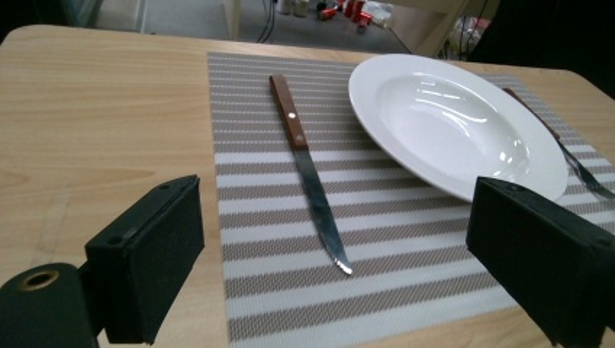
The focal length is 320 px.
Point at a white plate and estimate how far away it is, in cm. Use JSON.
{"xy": [453, 119], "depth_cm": 33.8}
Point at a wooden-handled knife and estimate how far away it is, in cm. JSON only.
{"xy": [308, 170], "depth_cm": 25.1}
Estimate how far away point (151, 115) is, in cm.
25.8
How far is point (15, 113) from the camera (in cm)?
23.0
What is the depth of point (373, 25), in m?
2.200
